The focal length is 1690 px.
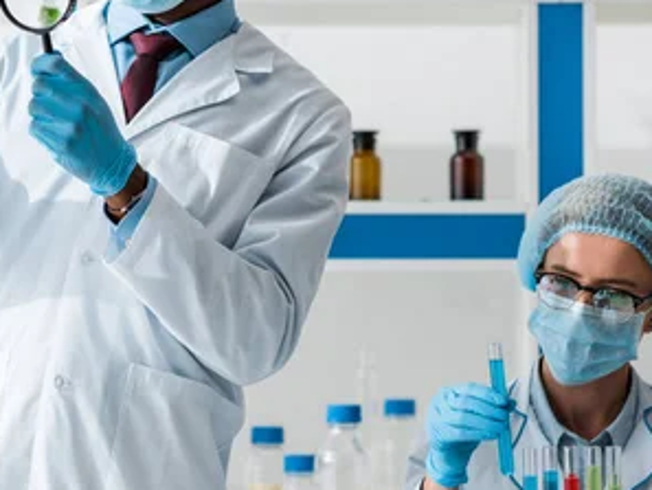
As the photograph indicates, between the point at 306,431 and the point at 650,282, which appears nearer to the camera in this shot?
the point at 650,282

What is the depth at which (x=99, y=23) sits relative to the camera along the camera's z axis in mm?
2136

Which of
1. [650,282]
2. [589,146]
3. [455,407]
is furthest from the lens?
[589,146]

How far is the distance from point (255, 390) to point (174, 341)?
1.57 m

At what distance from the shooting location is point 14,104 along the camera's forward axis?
205 cm

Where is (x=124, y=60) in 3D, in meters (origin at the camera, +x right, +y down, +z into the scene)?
(-0.25, -0.23, 2.11)

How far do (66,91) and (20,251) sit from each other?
0.33 meters

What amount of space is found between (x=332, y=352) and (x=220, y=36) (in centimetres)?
149

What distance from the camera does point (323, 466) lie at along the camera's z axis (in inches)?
132

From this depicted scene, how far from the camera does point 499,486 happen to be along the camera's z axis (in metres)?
2.13

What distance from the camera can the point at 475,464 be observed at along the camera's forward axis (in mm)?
2158

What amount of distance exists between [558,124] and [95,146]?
5.12 ft

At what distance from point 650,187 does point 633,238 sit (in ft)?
0.32

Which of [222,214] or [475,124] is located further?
[475,124]

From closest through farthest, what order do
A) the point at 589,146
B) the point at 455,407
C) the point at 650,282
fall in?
the point at 455,407, the point at 650,282, the point at 589,146

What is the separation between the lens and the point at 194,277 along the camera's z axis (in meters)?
1.80

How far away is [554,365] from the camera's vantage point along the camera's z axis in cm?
216

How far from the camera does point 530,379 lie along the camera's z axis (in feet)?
7.33

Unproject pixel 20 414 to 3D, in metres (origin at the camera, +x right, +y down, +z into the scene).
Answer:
(-0.35, 0.19, 1.94)

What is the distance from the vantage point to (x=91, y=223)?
6.46 feet

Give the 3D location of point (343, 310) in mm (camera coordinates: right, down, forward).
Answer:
(37, 138, 3542)

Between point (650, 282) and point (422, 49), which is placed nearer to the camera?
point (650, 282)

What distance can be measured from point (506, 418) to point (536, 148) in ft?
4.46
